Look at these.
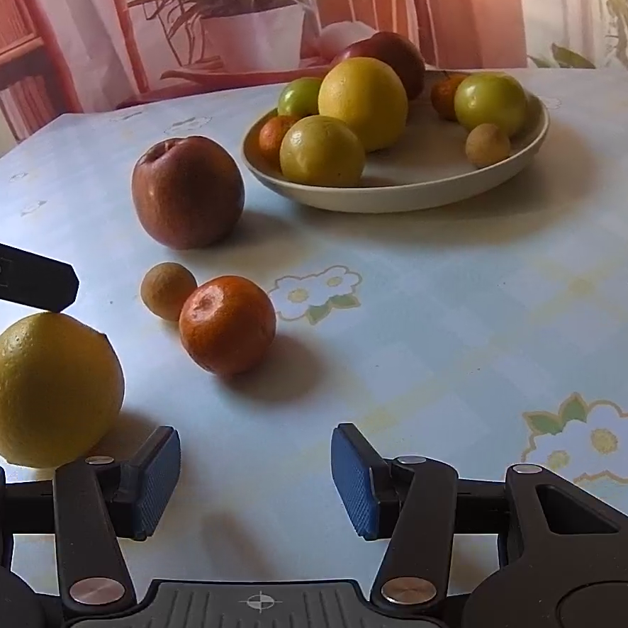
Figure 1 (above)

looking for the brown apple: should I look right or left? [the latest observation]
Left.
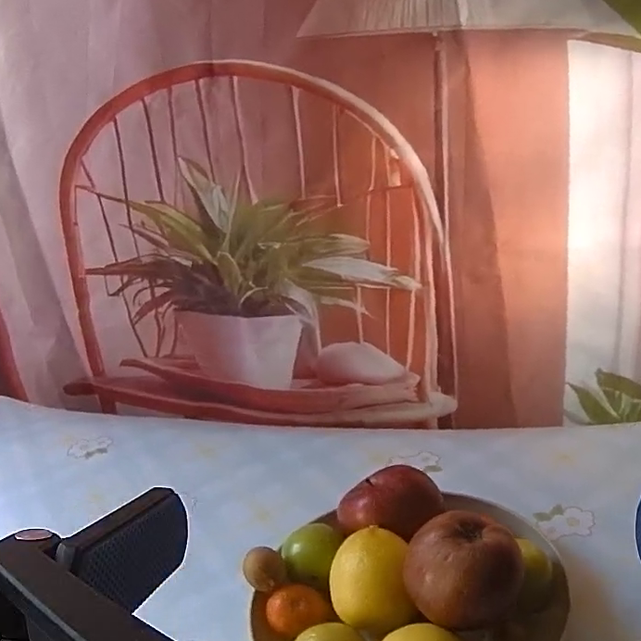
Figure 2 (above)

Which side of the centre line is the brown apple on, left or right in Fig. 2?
Right.
